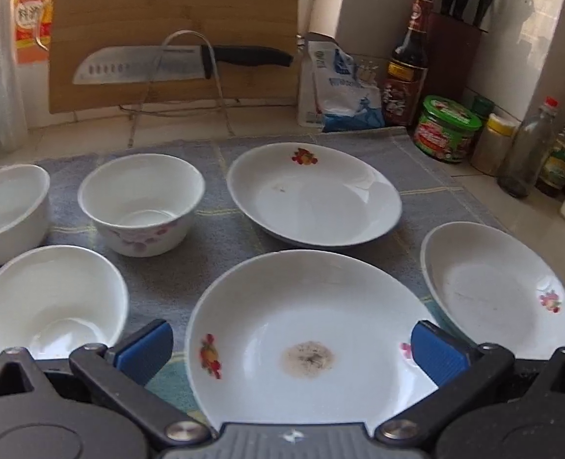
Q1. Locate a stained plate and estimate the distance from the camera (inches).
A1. x=307, y=334, 10.5 inches

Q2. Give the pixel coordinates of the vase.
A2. I don't see any vase in this image.

